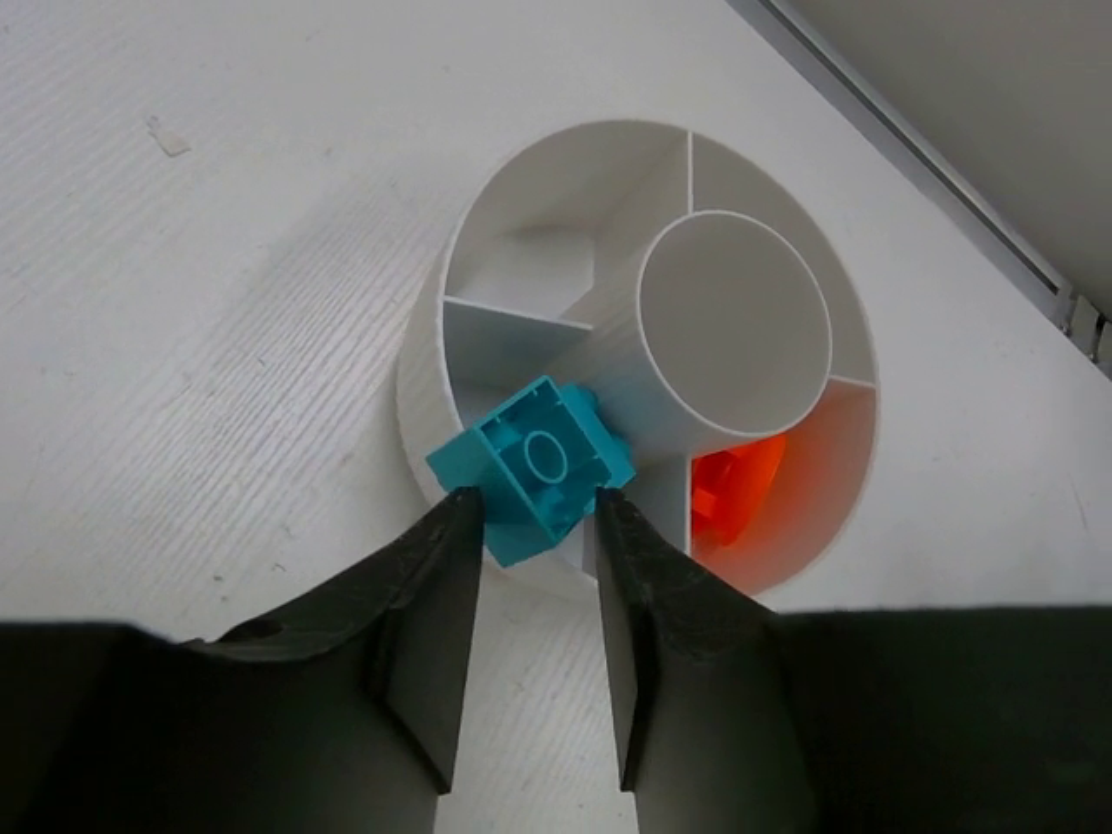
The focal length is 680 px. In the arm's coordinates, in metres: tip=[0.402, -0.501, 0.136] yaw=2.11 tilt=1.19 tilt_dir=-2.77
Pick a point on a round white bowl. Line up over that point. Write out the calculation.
Round white bowl: pixel (430, 339)
Where the gripper would land: (534, 500)
Gap right in the image ≈ -0.020 m
Gap up in the image ≈ 0.042 m
Image right, in the arm's axes = (cos(yaw), sin(yaw)) = (cos(2.11), sin(2.11)) = (-0.513, 0.858)
Image up, in the arm's axes = (-sin(yaw), cos(yaw)) = (-0.858, -0.513)
Move = gap right · image right + gap up · image up = -0.020 · (-0.513, 0.858) + 0.042 · (-0.858, -0.513) = (-0.026, -0.039) m
Goal = tip + move = (0.402, -0.501) + (-0.026, -0.039) = (0.376, -0.540) m
Length of the move = √((-0.026)² + (-0.039)²) = 0.047 m
Lined up before the move (within 0.02 m)? 0.047 ≥ 0.02, so no
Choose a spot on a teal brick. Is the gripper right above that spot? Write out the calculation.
Teal brick: pixel (532, 464)
Where the gripper would land: (534, 500)
Gap right in the image ≈ 0.000 m
Gap up in the image ≈ 0.008 m
Image right, in the arm's axes = (cos(yaw), sin(yaw)) = (cos(2.11), sin(2.11)) = (-0.513, 0.858)
Image up, in the arm's axes = (-sin(yaw), cos(yaw)) = (-0.858, -0.513)
Move = gap right · image right + gap up · image up = 0.000 · (-0.513, 0.858) + 0.008 · (-0.858, -0.513) = (-0.007, -0.004) m
Goal = tip + move = (0.402, -0.501) + (-0.007, -0.004) = (0.395, -0.505) m
Length of the move = √((-0.007)² + (-0.004)²) = 0.008 m
Lined up (within 0.02 m)? 0.008 < 0.02, so yes
